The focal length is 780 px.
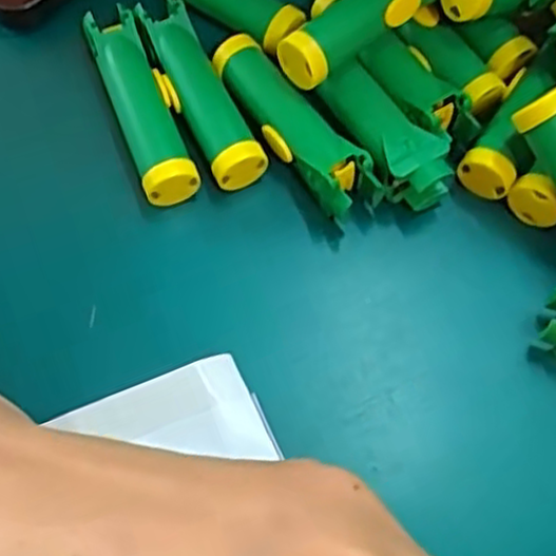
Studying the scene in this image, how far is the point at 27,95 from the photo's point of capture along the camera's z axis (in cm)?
29.5

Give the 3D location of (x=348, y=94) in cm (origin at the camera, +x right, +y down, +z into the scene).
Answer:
(2.6, -6.7, 28.8)

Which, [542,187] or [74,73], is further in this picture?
[74,73]

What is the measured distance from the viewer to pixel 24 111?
293 millimetres

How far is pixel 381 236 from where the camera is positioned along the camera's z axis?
0.278m

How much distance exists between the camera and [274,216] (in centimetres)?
28.1

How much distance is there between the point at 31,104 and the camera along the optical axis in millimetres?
294

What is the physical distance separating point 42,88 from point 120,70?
0.033 meters

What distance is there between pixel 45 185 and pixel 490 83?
0.165 meters

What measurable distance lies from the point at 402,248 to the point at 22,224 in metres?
0.137

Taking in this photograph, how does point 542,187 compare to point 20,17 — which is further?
point 20,17

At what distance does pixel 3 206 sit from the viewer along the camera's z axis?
281 mm

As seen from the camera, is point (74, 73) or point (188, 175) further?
point (74, 73)

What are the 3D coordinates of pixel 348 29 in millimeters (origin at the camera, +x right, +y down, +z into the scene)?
(24, -86, 273)

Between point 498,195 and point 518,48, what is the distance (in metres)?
0.056

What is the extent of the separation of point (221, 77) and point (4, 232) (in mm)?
99

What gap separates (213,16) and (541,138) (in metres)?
0.135

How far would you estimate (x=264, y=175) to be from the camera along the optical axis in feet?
0.932

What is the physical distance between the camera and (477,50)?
0.968ft

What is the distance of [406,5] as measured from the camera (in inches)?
10.90

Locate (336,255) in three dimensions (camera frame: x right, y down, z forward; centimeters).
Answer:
(2.0, -0.8, 27.7)
